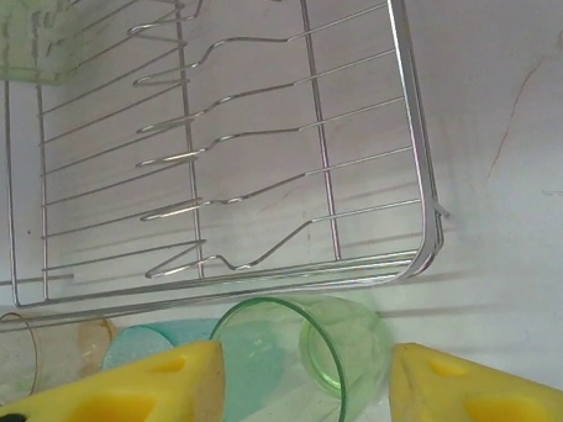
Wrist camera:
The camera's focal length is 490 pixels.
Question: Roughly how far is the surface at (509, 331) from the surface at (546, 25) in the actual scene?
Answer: 17.0 cm

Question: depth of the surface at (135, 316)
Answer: 42.4 cm

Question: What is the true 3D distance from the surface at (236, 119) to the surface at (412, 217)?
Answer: 15.6 cm

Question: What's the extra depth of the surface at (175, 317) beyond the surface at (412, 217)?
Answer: 10.3 cm

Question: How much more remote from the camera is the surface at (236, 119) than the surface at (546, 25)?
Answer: 11.3 cm

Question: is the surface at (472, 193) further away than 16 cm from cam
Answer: Yep

